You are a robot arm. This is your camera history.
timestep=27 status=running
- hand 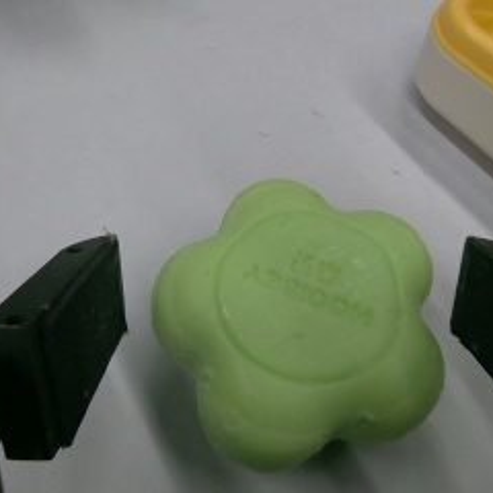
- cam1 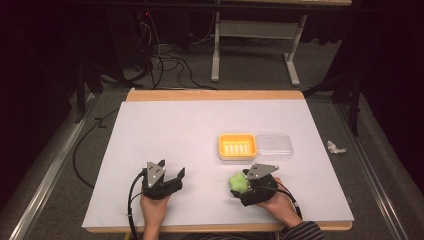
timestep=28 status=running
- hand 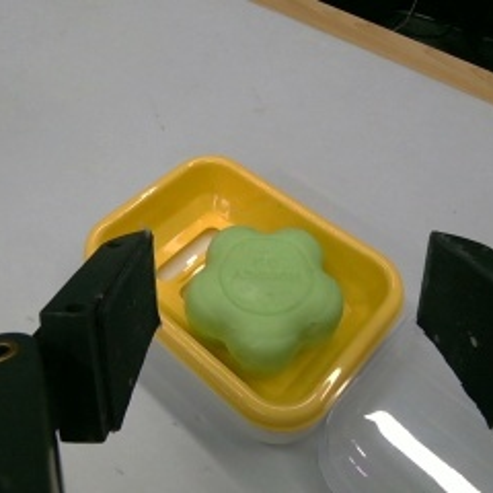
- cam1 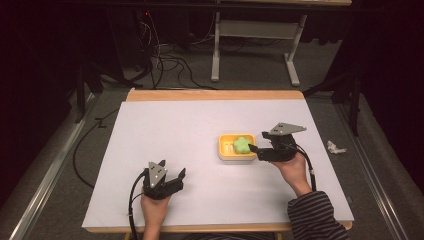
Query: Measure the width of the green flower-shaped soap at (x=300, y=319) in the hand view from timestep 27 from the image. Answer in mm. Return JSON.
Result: {"answer_mm": 59}
